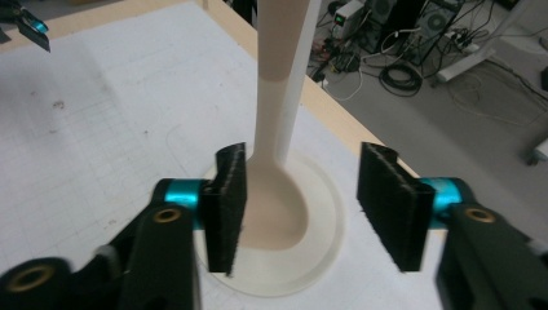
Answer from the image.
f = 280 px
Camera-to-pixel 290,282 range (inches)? 13.0
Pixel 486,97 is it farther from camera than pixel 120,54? yes
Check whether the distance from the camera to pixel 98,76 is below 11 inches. no
